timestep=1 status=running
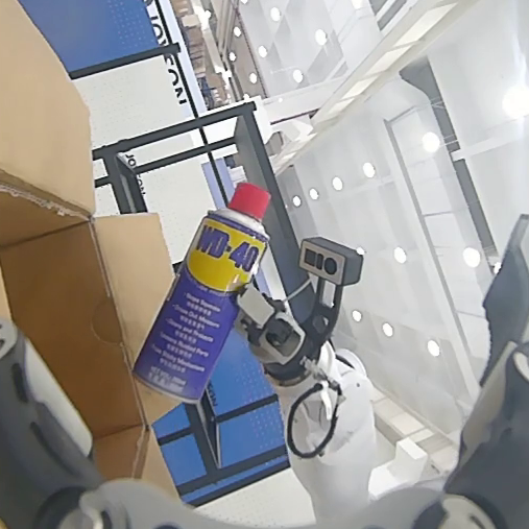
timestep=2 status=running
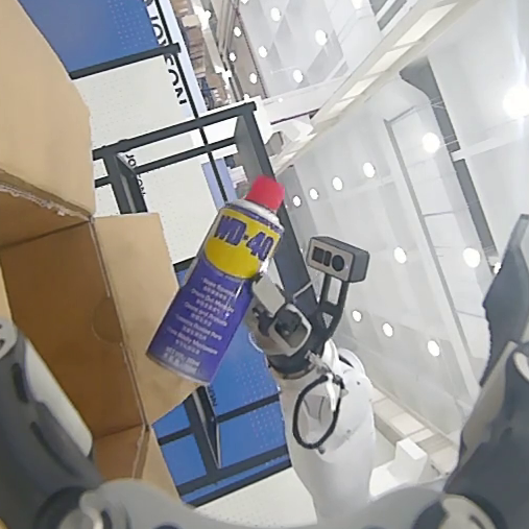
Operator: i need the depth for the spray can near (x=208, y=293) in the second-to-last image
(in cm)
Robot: 43.3 centimeters
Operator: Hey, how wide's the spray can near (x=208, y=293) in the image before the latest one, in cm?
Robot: 5.8 centimeters
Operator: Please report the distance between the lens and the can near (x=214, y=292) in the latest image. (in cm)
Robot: 43.9 centimeters
